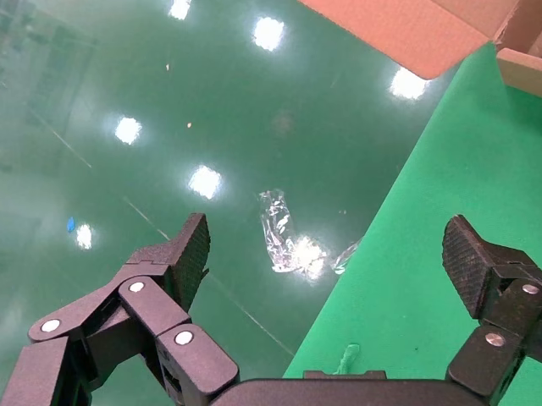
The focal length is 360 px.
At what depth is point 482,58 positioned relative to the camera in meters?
0.259

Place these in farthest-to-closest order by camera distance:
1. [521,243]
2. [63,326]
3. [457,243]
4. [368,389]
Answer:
[521,243], [457,243], [63,326], [368,389]

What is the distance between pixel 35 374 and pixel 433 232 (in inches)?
9.78

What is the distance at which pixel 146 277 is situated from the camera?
10.9cm

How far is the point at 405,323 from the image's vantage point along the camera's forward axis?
0.871 feet

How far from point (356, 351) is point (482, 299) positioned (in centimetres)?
18.3

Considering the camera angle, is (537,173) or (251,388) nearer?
(251,388)

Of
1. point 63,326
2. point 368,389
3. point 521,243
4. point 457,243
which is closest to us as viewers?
point 368,389

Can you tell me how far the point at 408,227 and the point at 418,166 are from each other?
4.8 cm

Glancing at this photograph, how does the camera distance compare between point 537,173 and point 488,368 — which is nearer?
point 488,368

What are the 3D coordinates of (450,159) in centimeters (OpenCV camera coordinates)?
(13.4, -3.3, 26.1)

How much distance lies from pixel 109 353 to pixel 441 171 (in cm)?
24.4

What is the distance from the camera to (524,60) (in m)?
0.211

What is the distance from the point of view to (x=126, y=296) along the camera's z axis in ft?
0.335

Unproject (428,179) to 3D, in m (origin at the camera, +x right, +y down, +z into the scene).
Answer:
(0.120, -0.018, 0.268)

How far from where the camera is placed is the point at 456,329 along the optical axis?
0.247 metres

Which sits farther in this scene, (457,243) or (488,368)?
(457,243)

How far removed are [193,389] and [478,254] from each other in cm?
10.0

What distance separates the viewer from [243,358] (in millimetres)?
350

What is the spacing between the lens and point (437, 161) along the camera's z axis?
0.266 metres

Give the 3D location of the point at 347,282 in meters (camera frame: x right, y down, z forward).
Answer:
(0.063, 0.066, 0.292)

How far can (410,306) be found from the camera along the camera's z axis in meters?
0.265
